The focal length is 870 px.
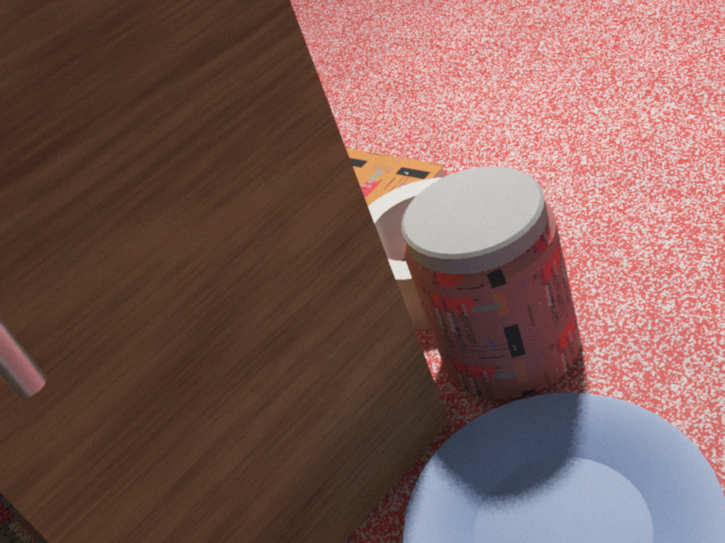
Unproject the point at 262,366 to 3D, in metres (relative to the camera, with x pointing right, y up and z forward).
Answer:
(-0.047, -0.044, 0.404)

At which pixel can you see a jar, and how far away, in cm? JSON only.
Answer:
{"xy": [492, 281], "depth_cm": 46.6}

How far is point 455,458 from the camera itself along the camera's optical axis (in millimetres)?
494

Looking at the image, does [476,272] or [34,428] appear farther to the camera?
[476,272]

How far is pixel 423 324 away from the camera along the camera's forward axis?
0.599 metres

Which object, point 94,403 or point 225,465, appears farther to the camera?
point 225,465

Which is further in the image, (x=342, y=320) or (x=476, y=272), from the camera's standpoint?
(x=476, y=272)

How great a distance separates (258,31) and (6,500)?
307 mm

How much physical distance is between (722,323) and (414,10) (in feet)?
2.000

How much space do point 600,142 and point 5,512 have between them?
510mm

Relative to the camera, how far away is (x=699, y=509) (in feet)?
1.399

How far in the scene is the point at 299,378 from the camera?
0.424 meters

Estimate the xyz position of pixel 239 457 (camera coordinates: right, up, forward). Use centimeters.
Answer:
(-5.8, -8.8, 41.0)

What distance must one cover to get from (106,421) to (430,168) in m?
0.436

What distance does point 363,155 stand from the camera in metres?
0.778

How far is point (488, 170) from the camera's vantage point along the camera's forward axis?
51.1 cm

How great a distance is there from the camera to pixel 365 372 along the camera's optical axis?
0.458m

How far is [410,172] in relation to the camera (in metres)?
0.733
